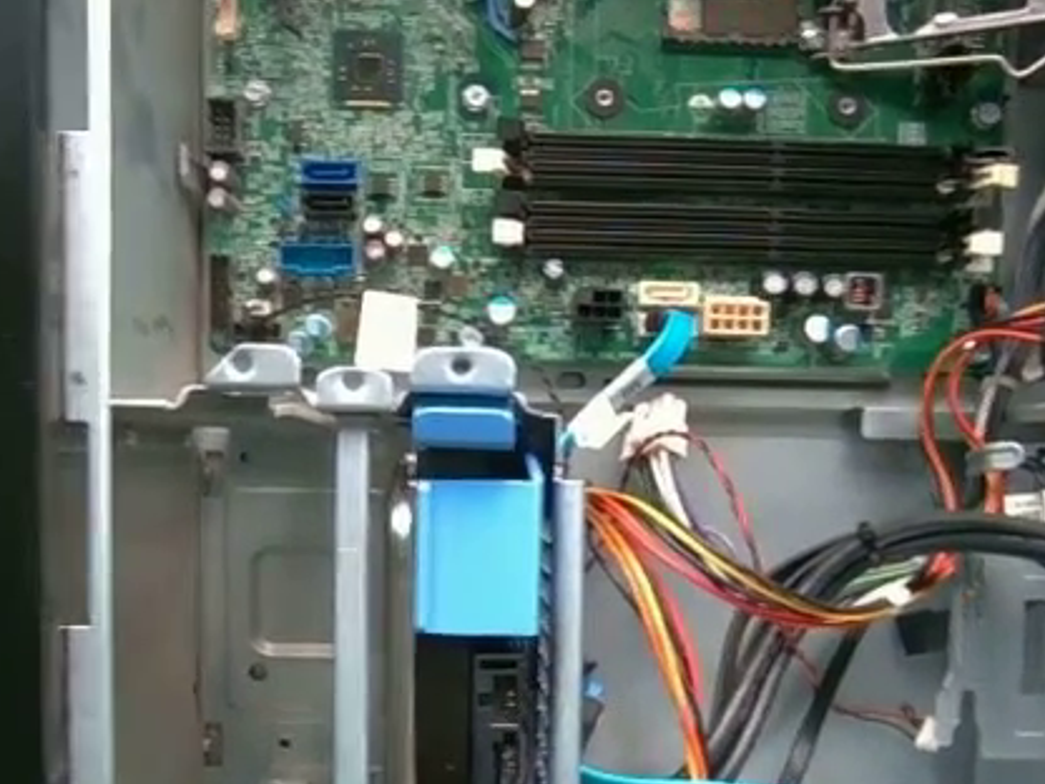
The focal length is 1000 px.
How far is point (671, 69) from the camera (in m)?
0.309
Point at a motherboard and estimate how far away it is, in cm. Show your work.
Pixel: (558, 116)
Endpoints: (207, 134), (1001, 134)
Span in pixels = 1001 - 207 = 794 px
True span ~ 24.8 cm
Distance from the camera = focal length * true span / span in pixels = 1000 * 24.8 / 794 = 31.2 cm
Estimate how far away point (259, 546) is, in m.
0.328
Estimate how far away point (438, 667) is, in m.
0.175
